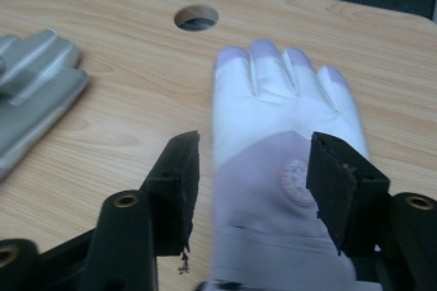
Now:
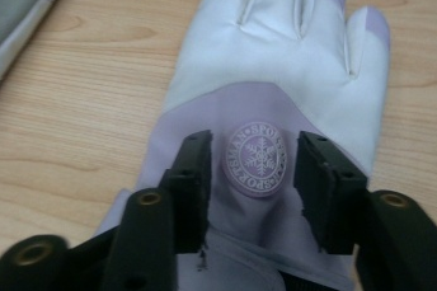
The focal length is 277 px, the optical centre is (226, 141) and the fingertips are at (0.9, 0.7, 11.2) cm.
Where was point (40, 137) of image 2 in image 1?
[25, 221]
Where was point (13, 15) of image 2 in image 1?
[33, 120]
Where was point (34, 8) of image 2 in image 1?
[51, 114]
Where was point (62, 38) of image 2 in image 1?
[68, 136]
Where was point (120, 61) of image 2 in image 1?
[102, 163]
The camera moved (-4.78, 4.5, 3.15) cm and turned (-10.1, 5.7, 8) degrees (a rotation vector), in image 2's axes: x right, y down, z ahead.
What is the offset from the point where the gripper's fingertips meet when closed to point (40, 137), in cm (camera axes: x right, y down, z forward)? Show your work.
Same point in image 1: (25, 221)
Lens distortion: small
With the camera's turn undone = (25, 221) rotated by (10.1, -5.7, -8) degrees = (1, 204)
Shift in y = 204 − 137 = 67 px
Pixels from centre = 204 − 141 = 63 px
Depth = (focal length × move down − pixels from centre × move ahead) ÷ shift = (277 × 4.5 − 63 × 3.15) ÷ 67 = (1246.5 − 198.45) ÷ 67 = 1048.05 ÷ 67 = 15.6 cm
Right of the camera ≈ -10.6 cm
Down from the camera ≈ -0.2 cm
Offset = (right, down, depth) − fingertips = (-10.6, -0.2, 15.6) − (0.9, 0.7, 11.2) = (-11.5, -0.9, 4.4) cm
If I closed now, would that point be between the fingertips? no
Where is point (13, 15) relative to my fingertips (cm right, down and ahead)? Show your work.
Same point in image 1: (33, 120)
Lens distortion: small
With the camera's turn undone = (33, 120) rotated by (10.1, -5.7, -8) degrees = (-21, 98)
Shift in y = 98 − 15 = 83 px
Pixels from centre = 98 − 141 = -43 px
Depth = (focal length × move down − pixels from centre × move ahead) ÷ shift = (277 × 4.5 − (-43) × 3.15) ÷ 83 = (1246.5 − (-135.45)) ÷ 83 = 1381.95 ÷ 83 = 16.7 cm
Right of the camera = (x − centre x) × depth ÷ focal length = (13 − 226) × 16.7 ÷ 277 = -12.8 cm
Down from the camera = (y − centre y) × depth ÷ focal length = (15 − 141) × 16.7 ÷ 277 = -7.6 cm
Offset = (right, down, depth) − fingertips = (-12.8, -7.6, 16.7) − (0.9, 0.7, 11.2) = (-13.7, -8.3, 5.5) cm
If I closed now, would that point be between the fingertips? no
